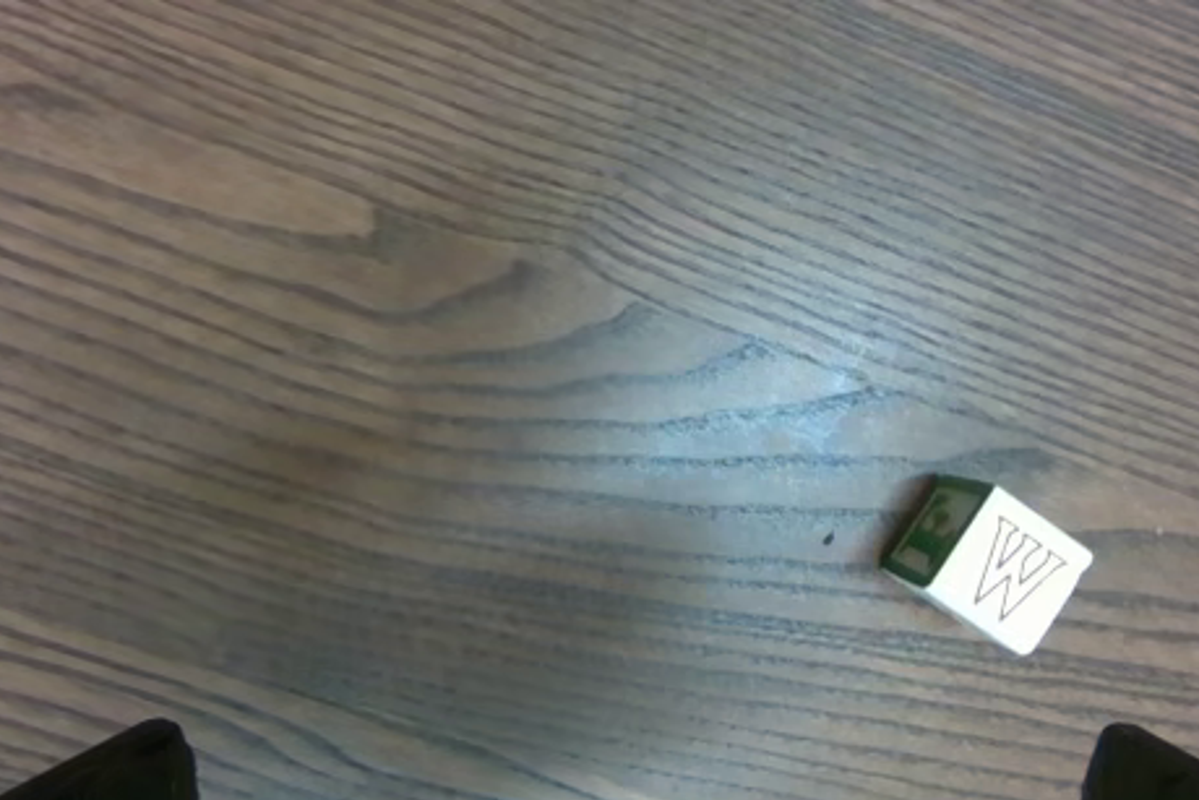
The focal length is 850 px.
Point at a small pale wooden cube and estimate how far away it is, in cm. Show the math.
Location: (983, 558)
Edges: (953, 613), (1023, 506)
Span in pixels = √((1023 - 953)² + (613 - 506)²) = 128 px
Actual span ≈ 3.0 cm
Depth = focal length × actual span / span in pixels = 850 × 3.0 / 128 = 19.9 cm
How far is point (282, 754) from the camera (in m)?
0.213
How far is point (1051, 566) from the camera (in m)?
0.197
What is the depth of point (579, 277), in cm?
21.3
